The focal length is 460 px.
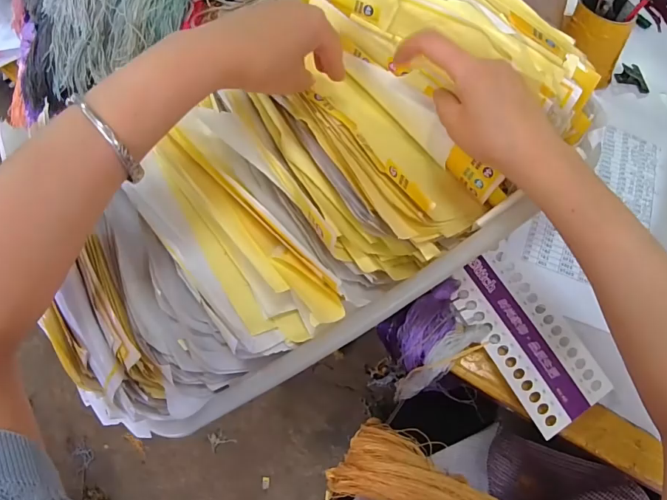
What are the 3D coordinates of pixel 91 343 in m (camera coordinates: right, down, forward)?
(-0.158, 0.060, 0.265)

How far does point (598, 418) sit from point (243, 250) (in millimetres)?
356

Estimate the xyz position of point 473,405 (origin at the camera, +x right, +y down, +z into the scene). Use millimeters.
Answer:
(191, 214, 585)

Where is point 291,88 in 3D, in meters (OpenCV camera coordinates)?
(-0.031, -0.118, 0.321)

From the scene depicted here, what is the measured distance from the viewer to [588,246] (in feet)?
0.868

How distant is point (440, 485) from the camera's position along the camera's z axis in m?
0.482

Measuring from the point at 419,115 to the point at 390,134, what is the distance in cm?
3.3

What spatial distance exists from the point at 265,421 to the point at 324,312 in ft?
2.679

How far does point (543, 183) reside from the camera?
27.4cm

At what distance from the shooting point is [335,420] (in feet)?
3.292

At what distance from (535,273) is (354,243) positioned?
0.210 meters

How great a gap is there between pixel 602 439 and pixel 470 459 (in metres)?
0.228

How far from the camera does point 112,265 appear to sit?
0.321 meters

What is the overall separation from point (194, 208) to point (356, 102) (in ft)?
0.581

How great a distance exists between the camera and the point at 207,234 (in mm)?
344

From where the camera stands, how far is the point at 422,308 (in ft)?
1.395

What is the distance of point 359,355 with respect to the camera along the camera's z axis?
103.2 cm

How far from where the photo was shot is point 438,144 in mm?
388

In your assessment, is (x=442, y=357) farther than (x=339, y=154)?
Yes
